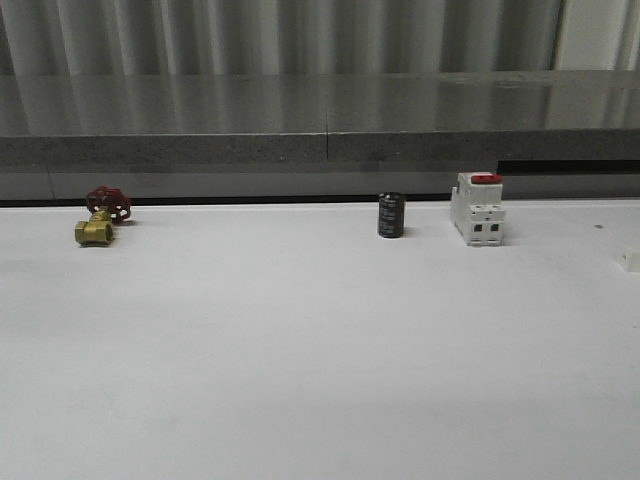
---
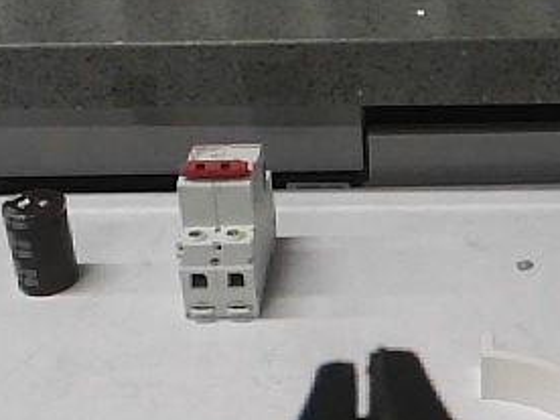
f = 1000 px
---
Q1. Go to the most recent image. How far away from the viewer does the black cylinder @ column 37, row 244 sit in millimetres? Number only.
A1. 492

